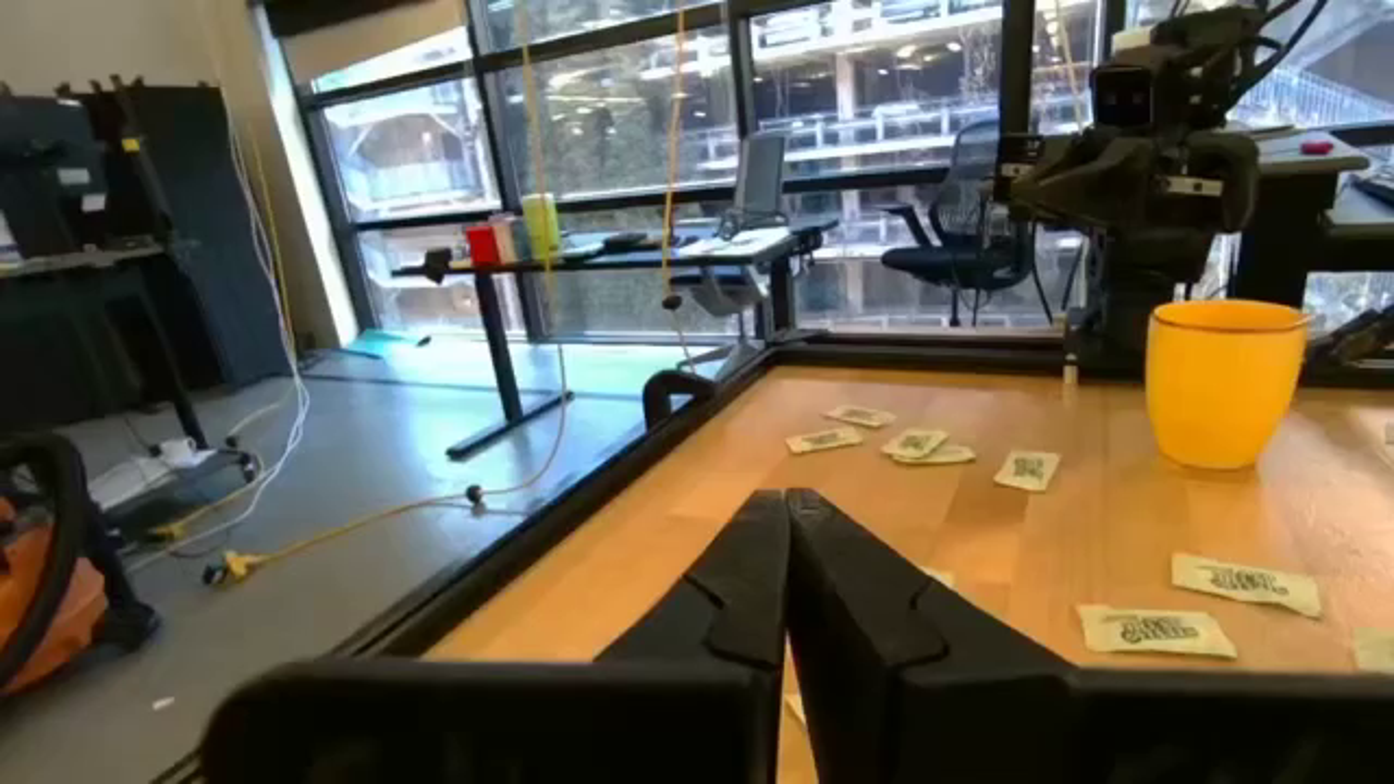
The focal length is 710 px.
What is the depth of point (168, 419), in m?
3.447
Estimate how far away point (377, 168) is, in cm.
422.7
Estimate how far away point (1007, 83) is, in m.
1.107
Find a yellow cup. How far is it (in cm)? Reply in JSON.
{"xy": [1227, 345], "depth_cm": 44.9}
